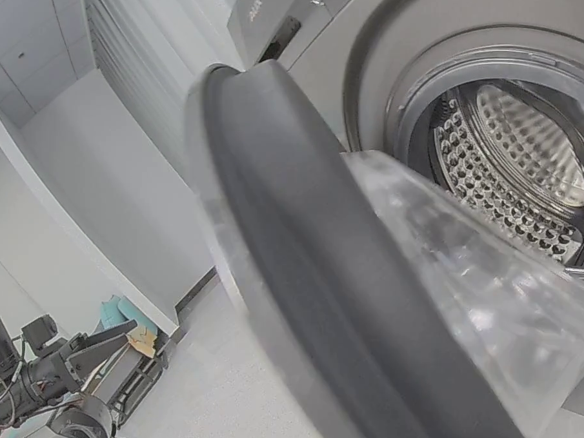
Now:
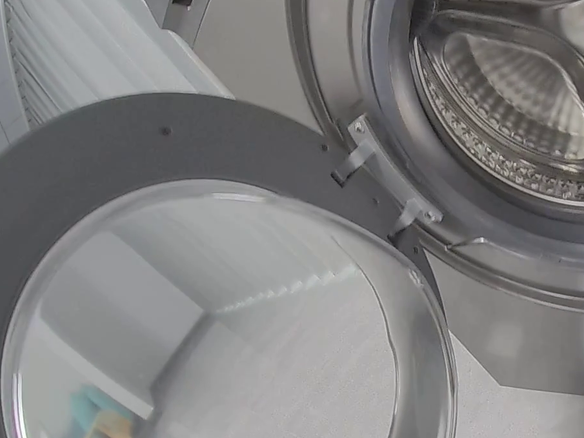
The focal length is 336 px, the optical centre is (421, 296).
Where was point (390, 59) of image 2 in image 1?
[409, 156]
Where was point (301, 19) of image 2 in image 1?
[354, 109]
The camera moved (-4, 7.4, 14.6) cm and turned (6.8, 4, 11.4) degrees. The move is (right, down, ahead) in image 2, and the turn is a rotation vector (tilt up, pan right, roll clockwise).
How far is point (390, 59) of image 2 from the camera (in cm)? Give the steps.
In image 1: (409, 156)
Lens distortion: too large to triangulate
Depth ≈ 21.8 cm
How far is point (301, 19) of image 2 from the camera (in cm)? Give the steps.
In image 1: (354, 109)
Lens distortion: too large to triangulate
Depth ≈ 21.2 cm
